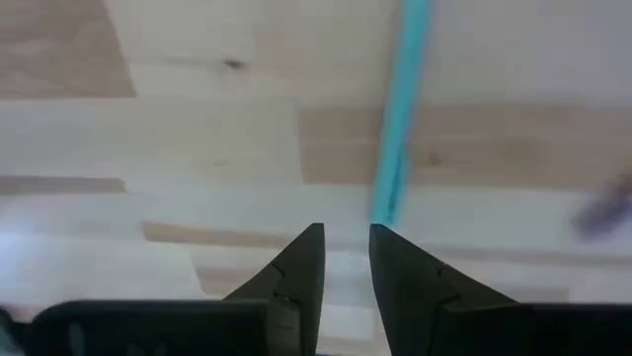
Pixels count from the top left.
Pick the nearer of the point at (32, 268) and the point at (102, 161).

point at (102, 161)

Pick the nearer of the point at (95, 58) and the point at (518, 39).

point at (518, 39)

Pick the nearer of the point at (612, 251) and the point at (489, 61).

point at (489, 61)

